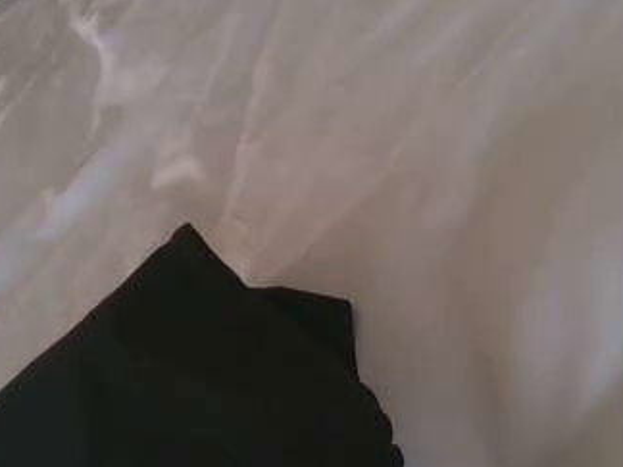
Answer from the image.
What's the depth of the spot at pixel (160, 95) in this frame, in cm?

54 cm

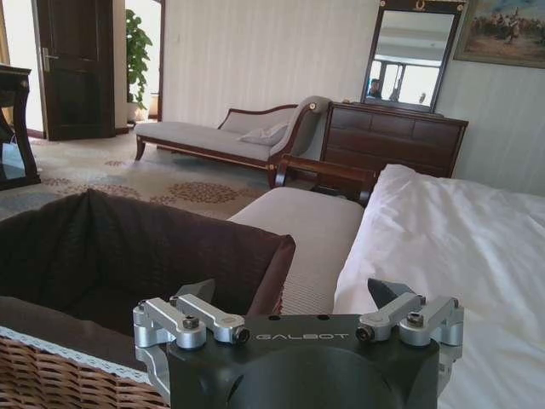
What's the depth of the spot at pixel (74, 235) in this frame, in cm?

61 cm

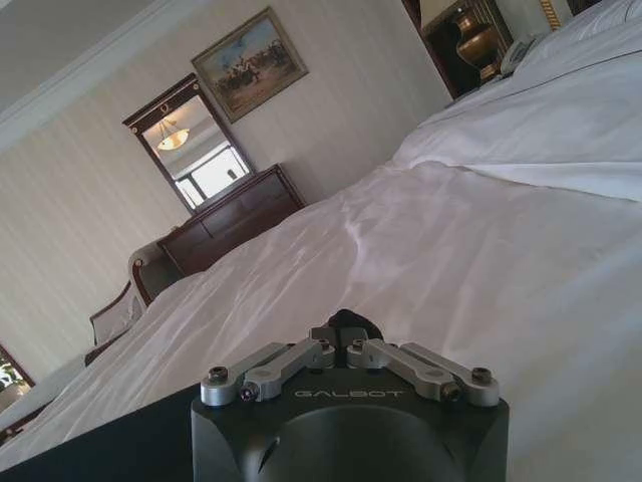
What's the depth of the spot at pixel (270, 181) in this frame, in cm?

304 cm

